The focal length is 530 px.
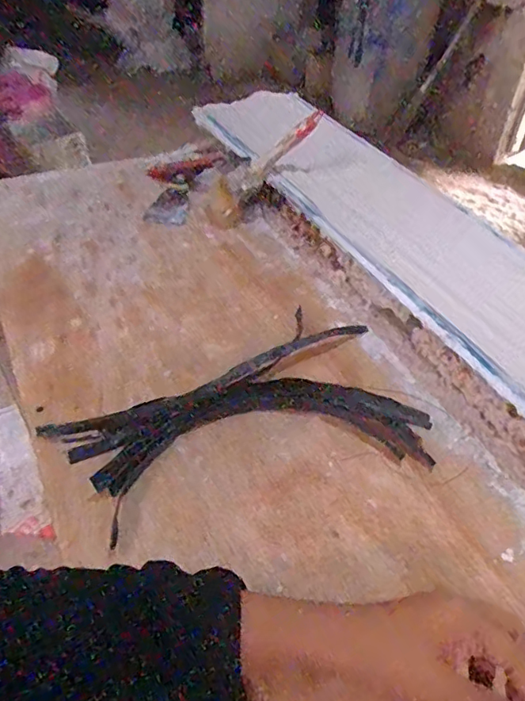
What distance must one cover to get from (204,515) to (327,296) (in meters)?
0.319

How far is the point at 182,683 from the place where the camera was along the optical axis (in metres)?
0.345

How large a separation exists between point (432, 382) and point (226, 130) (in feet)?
2.164

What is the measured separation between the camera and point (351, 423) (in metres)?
0.504

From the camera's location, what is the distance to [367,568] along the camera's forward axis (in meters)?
0.414

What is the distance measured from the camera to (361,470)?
0.474m

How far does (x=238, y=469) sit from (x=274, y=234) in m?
0.383

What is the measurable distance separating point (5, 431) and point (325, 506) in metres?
1.311

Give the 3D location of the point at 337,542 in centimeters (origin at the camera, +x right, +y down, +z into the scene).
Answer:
(6.1, 15.6, 42.8)

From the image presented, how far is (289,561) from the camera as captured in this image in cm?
41.6

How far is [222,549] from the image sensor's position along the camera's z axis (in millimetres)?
418

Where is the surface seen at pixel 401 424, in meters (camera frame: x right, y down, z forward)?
(0.131, 0.070, 0.497)

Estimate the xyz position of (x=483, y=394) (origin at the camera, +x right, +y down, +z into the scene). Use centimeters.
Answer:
(21.3, 4.2, 50.7)

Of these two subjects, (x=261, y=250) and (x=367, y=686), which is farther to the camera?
(x=261, y=250)

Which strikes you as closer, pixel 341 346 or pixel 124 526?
pixel 124 526

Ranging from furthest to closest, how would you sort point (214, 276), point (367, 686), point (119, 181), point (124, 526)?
1. point (119, 181)
2. point (214, 276)
3. point (124, 526)
4. point (367, 686)

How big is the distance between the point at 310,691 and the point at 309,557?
9.6cm

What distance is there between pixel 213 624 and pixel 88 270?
18.18 inches

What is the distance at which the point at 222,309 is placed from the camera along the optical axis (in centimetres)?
63.3

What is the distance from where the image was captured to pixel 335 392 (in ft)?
1.718

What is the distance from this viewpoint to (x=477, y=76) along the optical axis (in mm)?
2500

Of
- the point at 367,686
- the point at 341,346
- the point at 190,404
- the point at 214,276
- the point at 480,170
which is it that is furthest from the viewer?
the point at 480,170

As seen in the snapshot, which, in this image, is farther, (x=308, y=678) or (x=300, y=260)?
(x=300, y=260)
